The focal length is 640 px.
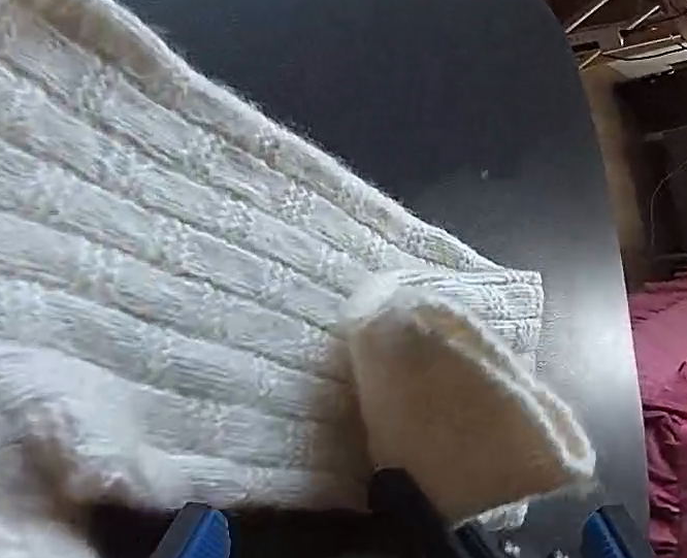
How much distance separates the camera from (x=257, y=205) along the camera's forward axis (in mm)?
210

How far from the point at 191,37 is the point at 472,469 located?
17.1 cm

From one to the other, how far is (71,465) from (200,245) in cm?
7.8

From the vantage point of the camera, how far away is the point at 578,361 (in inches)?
15.20

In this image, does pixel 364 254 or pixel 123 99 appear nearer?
pixel 123 99

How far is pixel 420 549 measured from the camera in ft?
0.62

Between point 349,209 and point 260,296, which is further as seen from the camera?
point 349,209

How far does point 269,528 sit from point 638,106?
2.52 metres

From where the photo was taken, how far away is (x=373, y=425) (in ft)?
0.67

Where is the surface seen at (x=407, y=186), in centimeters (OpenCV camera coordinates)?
(2.8, -4.1, 28.0)

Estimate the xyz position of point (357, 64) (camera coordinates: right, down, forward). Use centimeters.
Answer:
(0.5, -9.4, 26.6)

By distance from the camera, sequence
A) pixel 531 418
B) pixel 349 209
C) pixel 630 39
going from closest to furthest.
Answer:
pixel 531 418 < pixel 349 209 < pixel 630 39

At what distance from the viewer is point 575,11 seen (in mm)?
1403

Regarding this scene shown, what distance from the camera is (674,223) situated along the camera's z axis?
2.23 m

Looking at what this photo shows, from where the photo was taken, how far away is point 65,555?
0.435ft

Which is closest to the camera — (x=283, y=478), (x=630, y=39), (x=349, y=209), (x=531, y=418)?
(x=531, y=418)

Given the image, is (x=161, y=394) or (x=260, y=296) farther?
(x=260, y=296)

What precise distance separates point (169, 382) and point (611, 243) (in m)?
0.38

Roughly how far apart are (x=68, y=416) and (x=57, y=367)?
13 mm

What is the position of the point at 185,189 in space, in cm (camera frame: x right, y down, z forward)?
(-4.9, -2.8, 19.0)

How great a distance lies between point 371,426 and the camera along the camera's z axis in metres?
0.21

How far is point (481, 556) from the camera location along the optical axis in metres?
0.19
